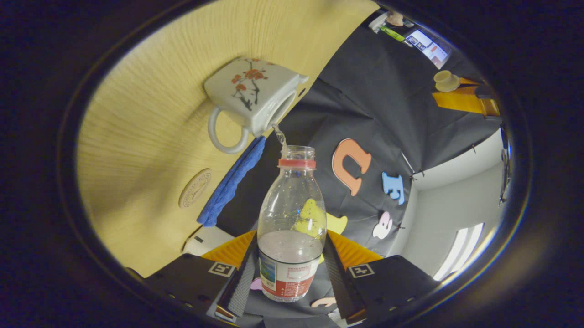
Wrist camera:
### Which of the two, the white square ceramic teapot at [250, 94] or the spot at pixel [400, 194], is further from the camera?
The spot at pixel [400, 194].

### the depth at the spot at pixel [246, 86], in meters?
Approximately 0.103 m.

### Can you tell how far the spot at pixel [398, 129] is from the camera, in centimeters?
Approximately 90.3 cm.

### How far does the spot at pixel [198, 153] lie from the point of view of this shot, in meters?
Approximately 0.201 m.

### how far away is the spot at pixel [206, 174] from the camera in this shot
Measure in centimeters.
Approximately 25.9 cm.

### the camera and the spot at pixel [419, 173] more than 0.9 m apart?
Yes.

